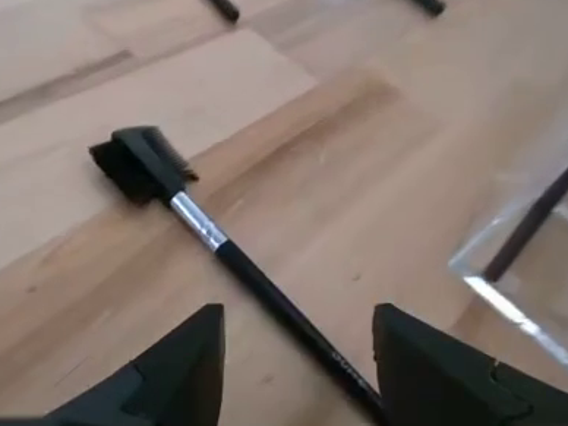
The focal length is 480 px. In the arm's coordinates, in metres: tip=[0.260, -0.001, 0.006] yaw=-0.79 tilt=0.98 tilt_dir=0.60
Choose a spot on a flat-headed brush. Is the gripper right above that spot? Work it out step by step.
Flat-headed brush: pixel (223, 256)
Where the gripper would land: (276, 359)
Offset right in the image ≈ -0.016 m
Offset up in the image ≈ 0.028 m
Image right, in the arm's axes = (cos(yaw), sin(yaw)) = (cos(-0.79), sin(-0.79)) = (0.704, -0.710)
Image up, in the arm's axes = (-sin(yaw), cos(yaw)) = (0.710, 0.704)
Move = offset right × image right + offset up × image up = -0.016 × (0.704, -0.710) + 0.028 × (0.710, 0.704) = (0.009, 0.031) m
Target = tip + move = (0.260, -0.001) + (0.009, 0.031) = (0.269, 0.030) m
Distance to move = √(0.009² + 0.031²) = 0.032 m
Lined up (within 0.02 m)? 0.032 ≥ 0.02, so no
